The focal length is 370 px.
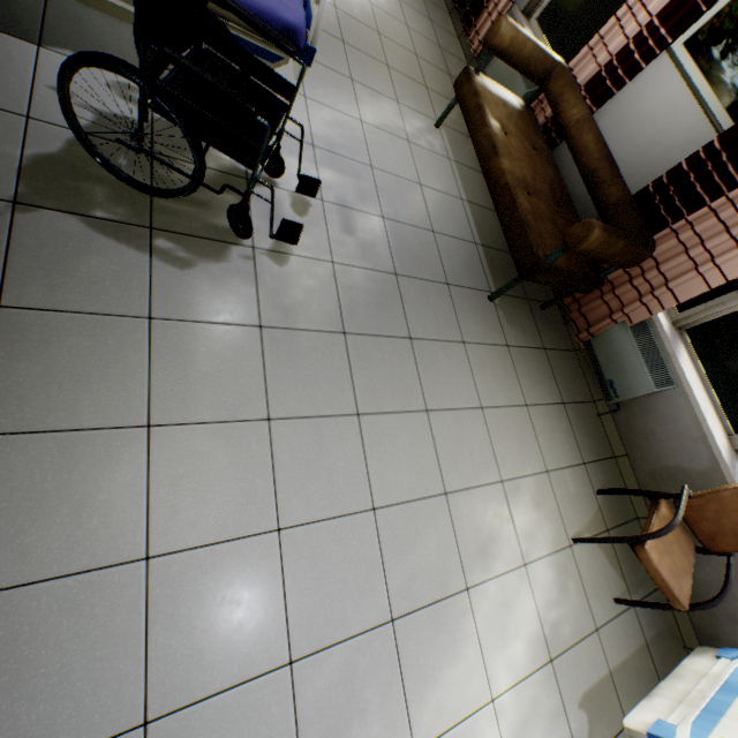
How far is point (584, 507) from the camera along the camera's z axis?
2.76 meters

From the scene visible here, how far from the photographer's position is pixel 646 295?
2891 millimetres

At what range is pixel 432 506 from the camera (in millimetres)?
2090

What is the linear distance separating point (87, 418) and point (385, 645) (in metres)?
1.61

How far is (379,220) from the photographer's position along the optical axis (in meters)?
2.75

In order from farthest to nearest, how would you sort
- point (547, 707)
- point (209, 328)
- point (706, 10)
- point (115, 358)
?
point (706, 10) → point (547, 707) → point (209, 328) → point (115, 358)

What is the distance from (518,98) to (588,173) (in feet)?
4.02

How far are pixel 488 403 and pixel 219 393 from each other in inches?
71.1

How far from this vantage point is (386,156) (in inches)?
122

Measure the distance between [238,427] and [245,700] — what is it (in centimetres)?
103

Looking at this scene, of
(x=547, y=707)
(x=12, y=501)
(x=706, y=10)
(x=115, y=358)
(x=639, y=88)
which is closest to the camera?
(x=12, y=501)

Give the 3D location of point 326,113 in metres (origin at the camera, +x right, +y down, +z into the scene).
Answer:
(-0.33, -2.00, 2.89)

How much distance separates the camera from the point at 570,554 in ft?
8.24

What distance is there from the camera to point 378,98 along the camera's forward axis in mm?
3363

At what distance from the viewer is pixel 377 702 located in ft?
5.23

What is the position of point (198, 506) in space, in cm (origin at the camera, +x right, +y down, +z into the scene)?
(-70, 57, 152)

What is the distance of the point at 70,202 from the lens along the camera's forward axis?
5.54 feet

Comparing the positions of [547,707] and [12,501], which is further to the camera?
[547,707]

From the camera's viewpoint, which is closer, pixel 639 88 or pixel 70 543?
pixel 70 543

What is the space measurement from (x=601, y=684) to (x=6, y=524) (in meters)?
3.14

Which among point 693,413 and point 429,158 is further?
point 429,158

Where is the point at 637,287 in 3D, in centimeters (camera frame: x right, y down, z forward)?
(217, -66, 298)

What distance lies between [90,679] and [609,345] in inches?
148
